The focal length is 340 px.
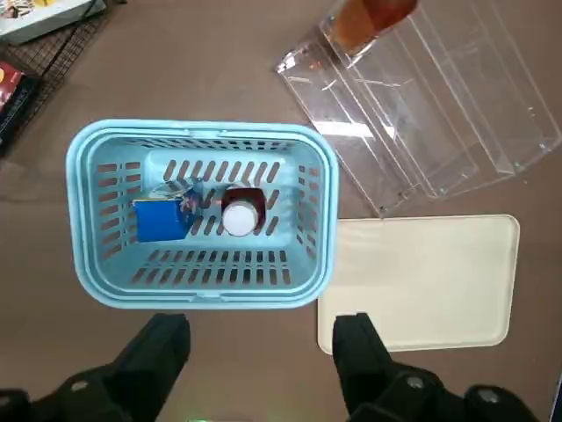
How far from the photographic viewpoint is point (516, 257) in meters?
0.645

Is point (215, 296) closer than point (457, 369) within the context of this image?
Yes

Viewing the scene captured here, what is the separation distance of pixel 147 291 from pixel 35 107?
0.362 meters

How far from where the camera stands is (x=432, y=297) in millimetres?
648

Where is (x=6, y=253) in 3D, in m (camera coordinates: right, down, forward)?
(-0.478, 0.067, 0.580)

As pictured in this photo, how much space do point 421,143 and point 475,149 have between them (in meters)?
0.103

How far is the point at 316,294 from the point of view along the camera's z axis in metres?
0.440

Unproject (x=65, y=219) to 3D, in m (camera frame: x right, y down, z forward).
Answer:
(-0.374, 0.008, 0.577)

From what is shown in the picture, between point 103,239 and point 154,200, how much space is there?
4.46 inches

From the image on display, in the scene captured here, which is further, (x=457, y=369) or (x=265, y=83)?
(x=457, y=369)

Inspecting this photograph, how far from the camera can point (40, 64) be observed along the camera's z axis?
527 mm

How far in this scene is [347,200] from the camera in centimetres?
60.4

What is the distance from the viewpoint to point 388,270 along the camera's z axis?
2.072ft

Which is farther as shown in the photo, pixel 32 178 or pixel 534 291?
pixel 534 291

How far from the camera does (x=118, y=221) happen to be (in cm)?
48.5

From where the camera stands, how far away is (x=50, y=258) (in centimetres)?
58.7

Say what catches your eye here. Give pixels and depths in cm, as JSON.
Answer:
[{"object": "blue Oreo cookies", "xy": [162, 219], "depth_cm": 39.9}, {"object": "shopping basket", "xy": [203, 300], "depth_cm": 43.6}]

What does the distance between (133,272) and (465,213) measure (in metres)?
0.574
